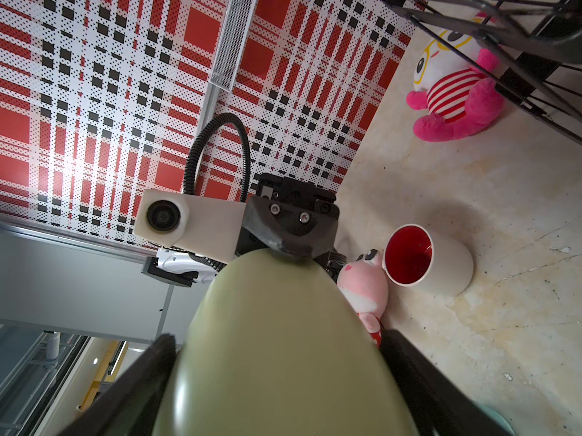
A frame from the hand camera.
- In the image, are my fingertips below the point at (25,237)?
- Yes.
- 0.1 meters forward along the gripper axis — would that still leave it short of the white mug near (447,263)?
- Yes.
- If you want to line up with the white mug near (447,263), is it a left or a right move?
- I'm going with right.
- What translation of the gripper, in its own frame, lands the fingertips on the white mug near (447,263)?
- Shift 0.215 meters to the right, 0.103 meters down and 0.191 meters forward.
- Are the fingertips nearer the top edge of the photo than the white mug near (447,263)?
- No.
